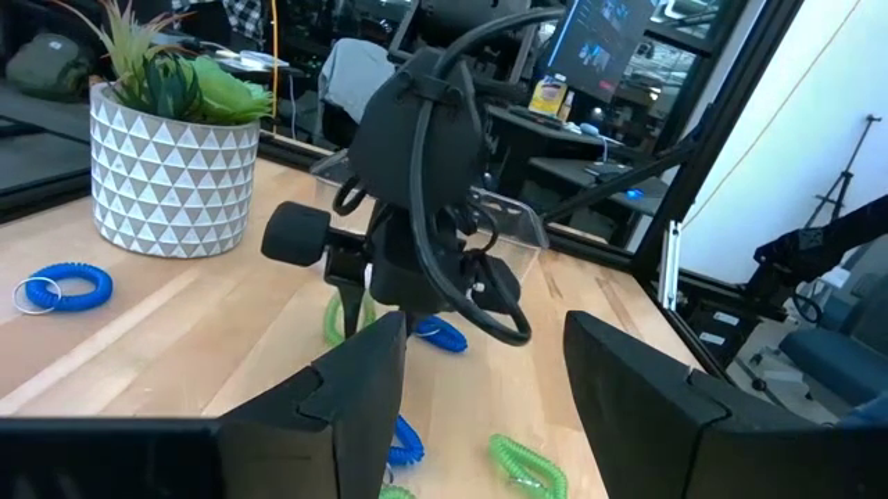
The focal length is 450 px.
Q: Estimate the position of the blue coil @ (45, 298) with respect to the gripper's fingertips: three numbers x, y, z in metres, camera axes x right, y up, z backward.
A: (-0.287, -0.011, -0.196)
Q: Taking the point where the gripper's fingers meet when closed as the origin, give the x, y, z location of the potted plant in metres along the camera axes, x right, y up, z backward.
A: (-0.229, 0.134, -0.251)
